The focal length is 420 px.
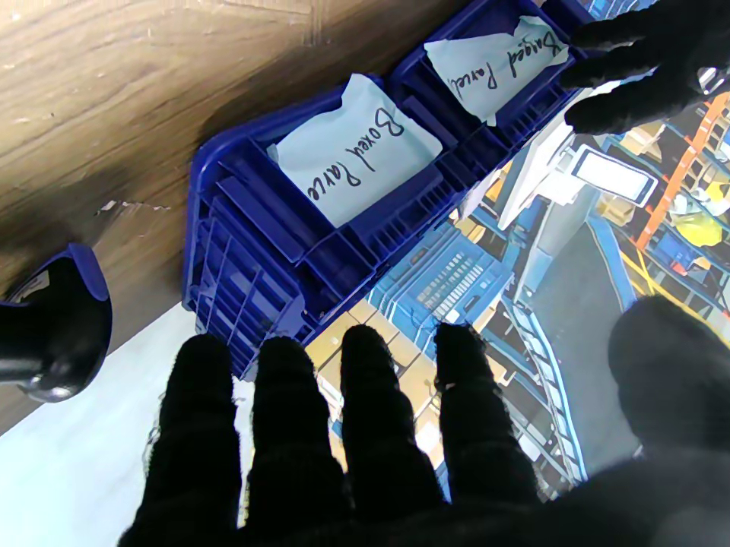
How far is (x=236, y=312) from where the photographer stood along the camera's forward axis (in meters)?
0.35

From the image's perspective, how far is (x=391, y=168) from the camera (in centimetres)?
34.1

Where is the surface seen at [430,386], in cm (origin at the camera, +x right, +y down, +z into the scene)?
(9.0, 15.5, 57.4)

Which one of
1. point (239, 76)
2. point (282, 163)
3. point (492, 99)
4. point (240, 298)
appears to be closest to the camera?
point (239, 76)

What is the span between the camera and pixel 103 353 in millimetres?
241

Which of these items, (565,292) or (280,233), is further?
(565,292)

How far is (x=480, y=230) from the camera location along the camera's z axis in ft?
2.24

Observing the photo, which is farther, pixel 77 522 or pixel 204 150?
pixel 77 522

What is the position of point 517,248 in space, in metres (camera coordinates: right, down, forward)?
(0.251, -0.042, 0.680)

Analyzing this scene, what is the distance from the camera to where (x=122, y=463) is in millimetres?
498

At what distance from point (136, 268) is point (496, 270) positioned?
50.6 cm

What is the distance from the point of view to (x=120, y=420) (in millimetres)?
507

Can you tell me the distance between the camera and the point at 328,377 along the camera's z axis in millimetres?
549

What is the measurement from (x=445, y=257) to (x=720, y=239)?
53.2 centimetres

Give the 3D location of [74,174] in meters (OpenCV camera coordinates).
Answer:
(-0.155, -0.053, 0.222)

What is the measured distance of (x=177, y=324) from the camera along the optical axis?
0.55 m

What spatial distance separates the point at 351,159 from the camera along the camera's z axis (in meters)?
0.33

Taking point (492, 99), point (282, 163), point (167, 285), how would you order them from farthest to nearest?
point (167, 285) → point (492, 99) → point (282, 163)

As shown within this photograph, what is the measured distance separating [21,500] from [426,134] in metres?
0.57

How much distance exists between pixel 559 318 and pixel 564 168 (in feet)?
0.98

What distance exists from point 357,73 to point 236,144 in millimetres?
160
